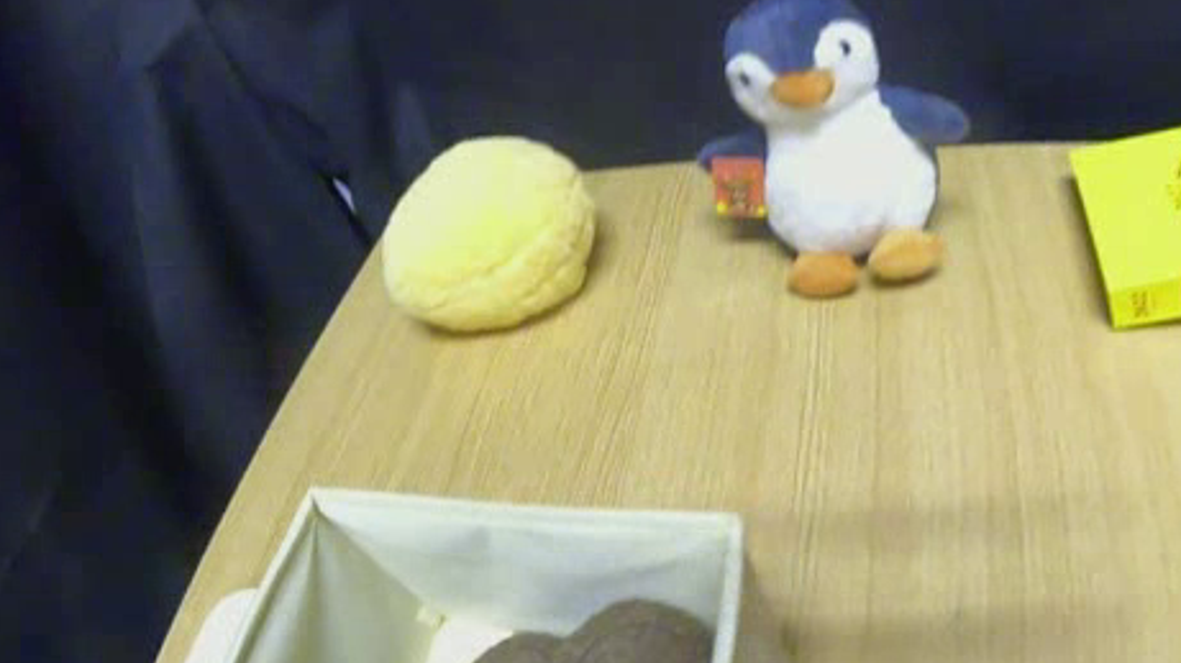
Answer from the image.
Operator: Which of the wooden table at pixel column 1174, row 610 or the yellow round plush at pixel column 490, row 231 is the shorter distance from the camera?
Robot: wooden table
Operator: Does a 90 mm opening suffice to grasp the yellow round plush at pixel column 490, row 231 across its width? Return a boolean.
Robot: false
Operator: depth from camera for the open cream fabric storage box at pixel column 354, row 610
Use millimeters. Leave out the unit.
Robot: 362
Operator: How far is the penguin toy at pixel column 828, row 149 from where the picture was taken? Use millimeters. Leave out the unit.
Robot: 508
